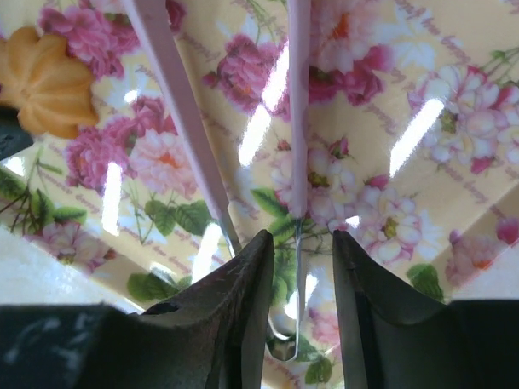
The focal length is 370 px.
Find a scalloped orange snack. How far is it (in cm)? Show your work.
Position in the image: (44, 78)
Opposite edges: (13, 106), (75, 58)
Size in the image = sqrt((75 - 13)**2 + (106 - 58)**2) = 78 px
True size ~ 3.2 cm
Depth = focal length * true size / size in the image = 370 * 3.2 / 78 = 15.2 cm
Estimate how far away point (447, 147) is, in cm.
14.4
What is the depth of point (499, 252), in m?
0.145
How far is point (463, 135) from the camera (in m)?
0.142
